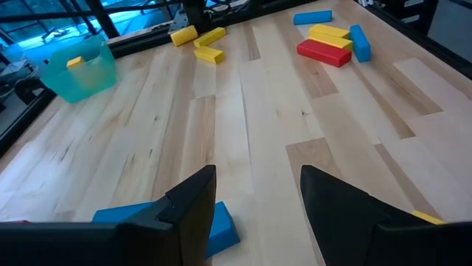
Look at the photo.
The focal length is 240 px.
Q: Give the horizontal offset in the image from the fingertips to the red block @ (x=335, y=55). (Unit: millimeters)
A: 137 millimeters to the right.
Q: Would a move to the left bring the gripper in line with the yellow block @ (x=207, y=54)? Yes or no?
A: Yes.
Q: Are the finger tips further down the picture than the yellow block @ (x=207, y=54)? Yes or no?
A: Yes.
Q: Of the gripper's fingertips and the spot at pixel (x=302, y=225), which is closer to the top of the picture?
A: The gripper's fingertips.
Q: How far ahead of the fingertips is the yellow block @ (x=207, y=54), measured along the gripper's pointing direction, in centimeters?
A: About 41.3 centimeters.
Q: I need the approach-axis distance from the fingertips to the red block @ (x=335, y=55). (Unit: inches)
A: About 11.2 inches.
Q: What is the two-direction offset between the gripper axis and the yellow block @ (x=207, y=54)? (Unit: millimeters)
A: 73 millimeters to the left, then 45 millimeters up.
